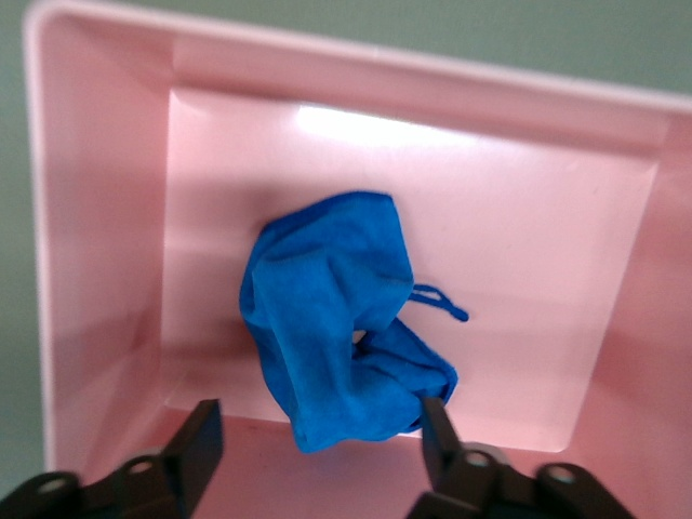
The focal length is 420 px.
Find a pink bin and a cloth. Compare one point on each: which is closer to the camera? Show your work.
Pink bin: pixel (184, 130), depth: about 24.7 cm
Cloth: pixel (330, 276), depth: about 22.3 cm
Compare the depths: 22.3 < 24.7
Closer to the camera: cloth
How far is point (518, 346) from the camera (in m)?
0.285
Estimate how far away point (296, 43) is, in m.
0.148
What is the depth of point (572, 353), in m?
0.286
